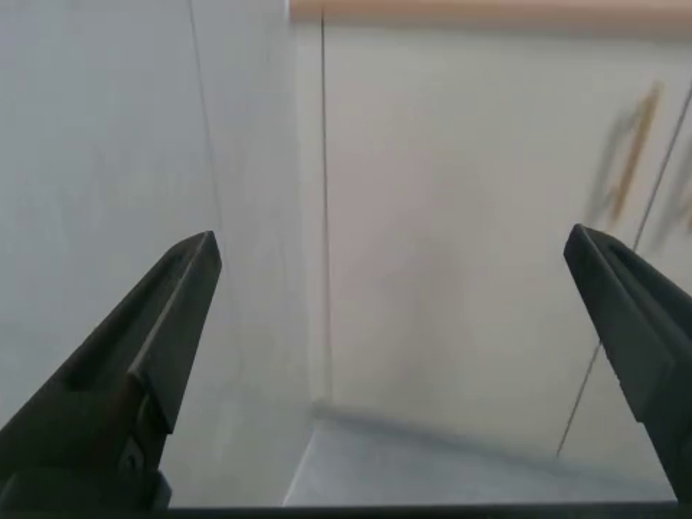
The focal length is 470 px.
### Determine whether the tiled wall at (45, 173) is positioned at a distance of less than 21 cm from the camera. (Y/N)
N

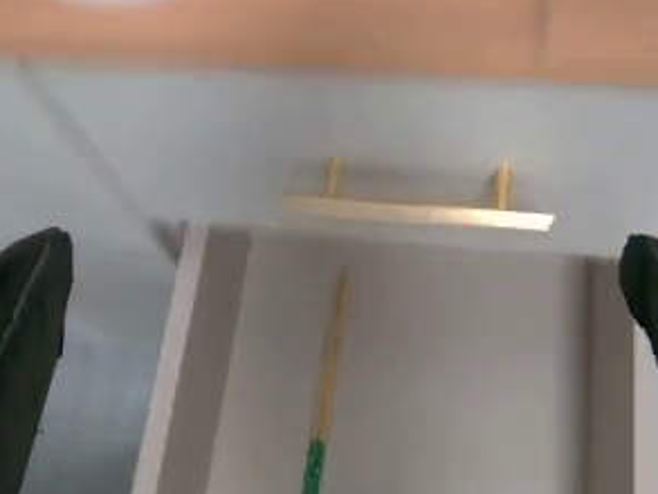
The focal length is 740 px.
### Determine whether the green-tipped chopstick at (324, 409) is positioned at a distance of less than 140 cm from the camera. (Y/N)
Y

